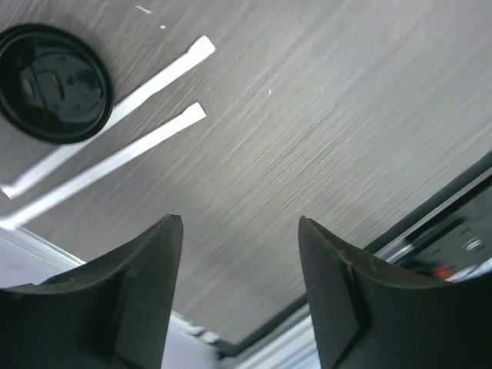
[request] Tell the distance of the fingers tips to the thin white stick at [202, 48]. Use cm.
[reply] around 16.8cm
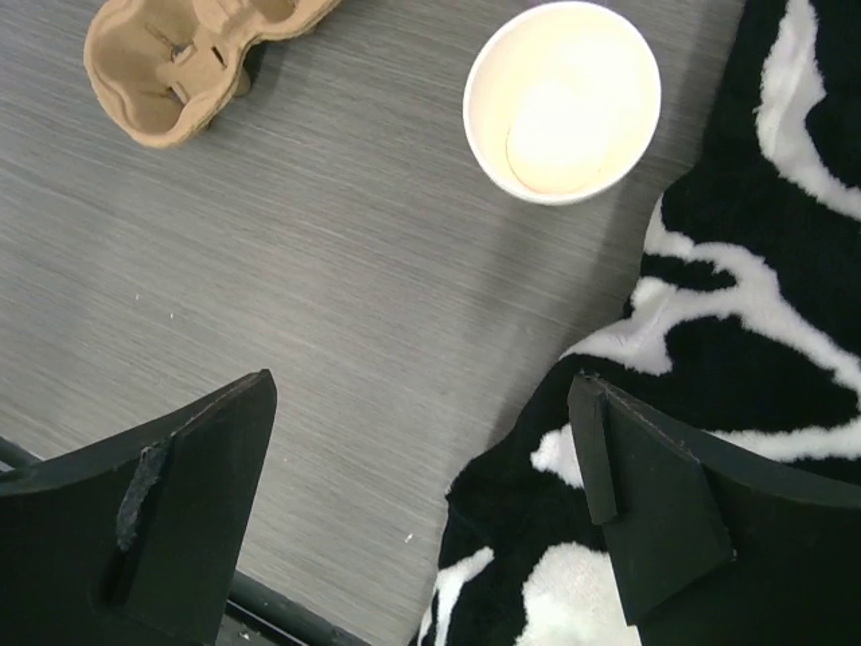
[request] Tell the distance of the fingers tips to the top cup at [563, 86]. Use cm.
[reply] around 23.2cm
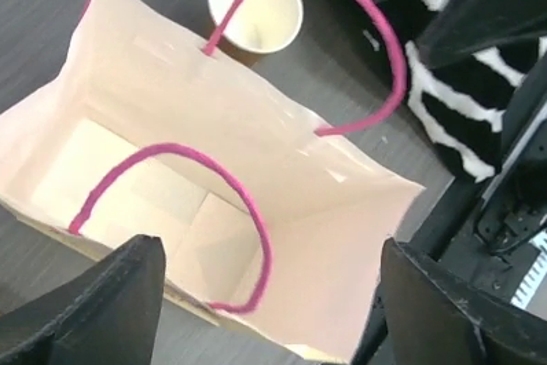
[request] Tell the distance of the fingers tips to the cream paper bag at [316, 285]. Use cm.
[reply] around 20.8cm
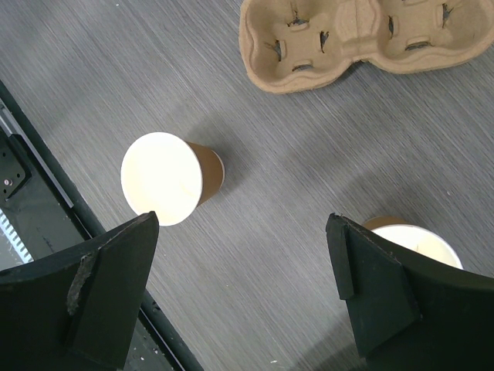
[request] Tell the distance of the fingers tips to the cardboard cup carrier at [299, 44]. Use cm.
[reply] around 24.0cm
